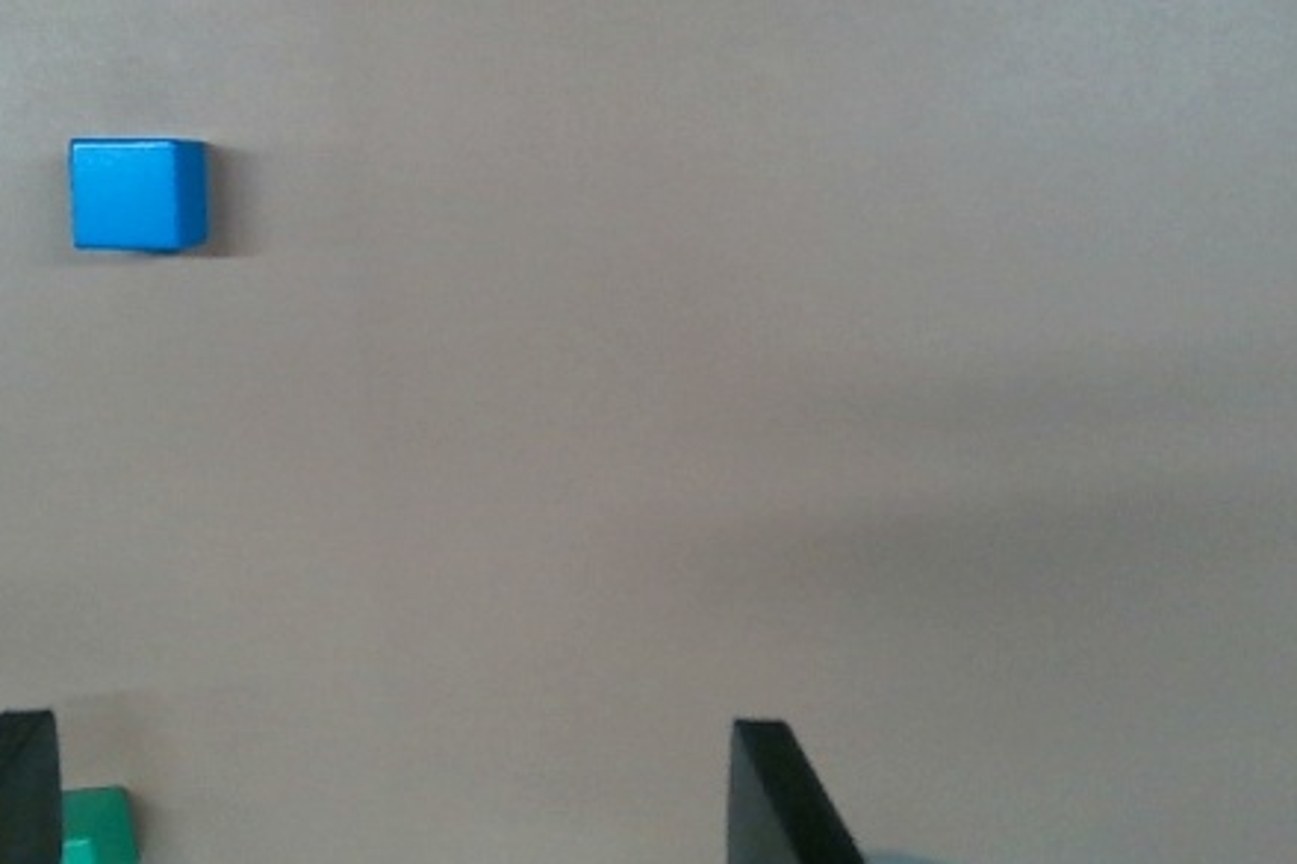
the plain blue matte cube near 137,193 measured width: 61 mm
lens-to-plain blue matte cube near 137,193 distance: 512 mm
